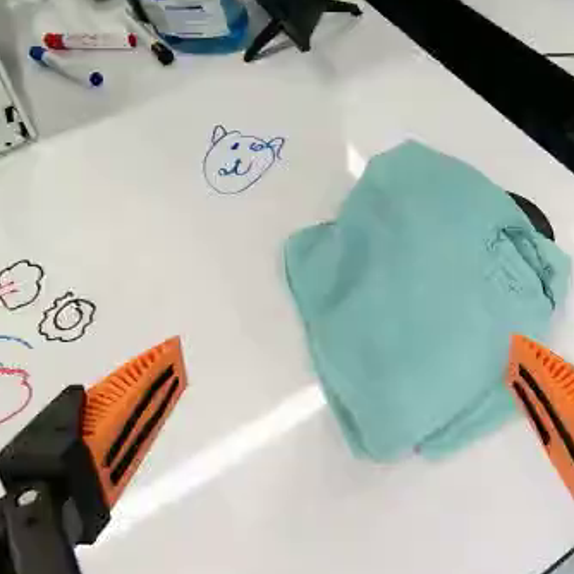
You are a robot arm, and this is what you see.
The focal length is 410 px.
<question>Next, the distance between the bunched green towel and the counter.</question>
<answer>About 19.3 centimetres</answer>
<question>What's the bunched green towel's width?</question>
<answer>About 20.1 centimetres</answer>
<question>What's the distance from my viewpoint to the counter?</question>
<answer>About 25.0 centimetres</answer>
